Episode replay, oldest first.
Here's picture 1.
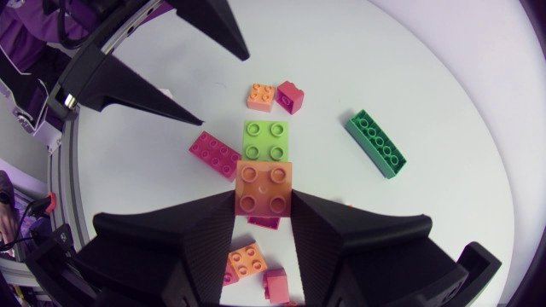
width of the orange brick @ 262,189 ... 32 mm.
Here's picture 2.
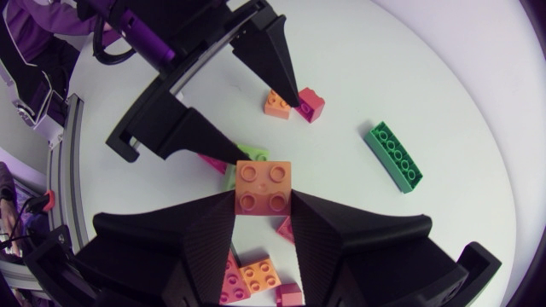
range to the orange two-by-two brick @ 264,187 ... 107 mm.
